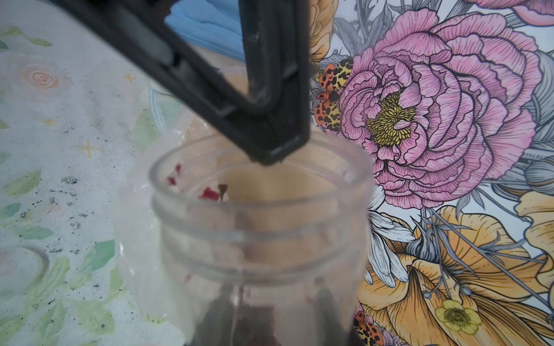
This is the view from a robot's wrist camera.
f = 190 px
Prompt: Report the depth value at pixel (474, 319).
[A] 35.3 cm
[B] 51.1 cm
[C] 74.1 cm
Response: A

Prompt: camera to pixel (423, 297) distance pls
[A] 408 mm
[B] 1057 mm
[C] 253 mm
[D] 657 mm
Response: A

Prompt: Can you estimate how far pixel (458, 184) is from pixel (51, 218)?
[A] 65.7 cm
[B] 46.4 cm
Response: A

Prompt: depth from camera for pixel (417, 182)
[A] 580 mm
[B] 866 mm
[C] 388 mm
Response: C

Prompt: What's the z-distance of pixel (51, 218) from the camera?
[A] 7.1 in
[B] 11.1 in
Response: B

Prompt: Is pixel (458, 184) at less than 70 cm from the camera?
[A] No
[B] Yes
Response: B

